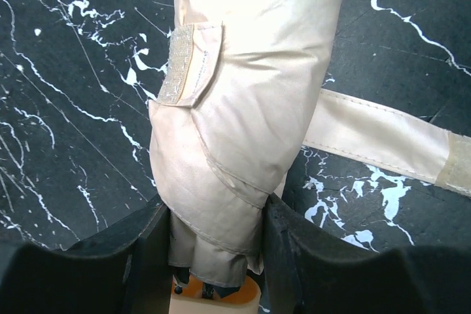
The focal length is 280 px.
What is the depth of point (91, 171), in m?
0.179
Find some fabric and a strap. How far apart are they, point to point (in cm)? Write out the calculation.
Fabric: pixel (239, 118), depth ≈ 9.9 cm
Strap: pixel (396, 141), depth ≈ 13.8 cm
Gap across the image ≈ 7.9 cm
Depth gap = 13.8 − 9.9 = 3.9 cm
Straight-line distance = √(gap across the image² + depth gap²) = √(7.9² + 3.9²) = 8.8 cm
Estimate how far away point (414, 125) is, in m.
0.135
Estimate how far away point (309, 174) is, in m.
0.149
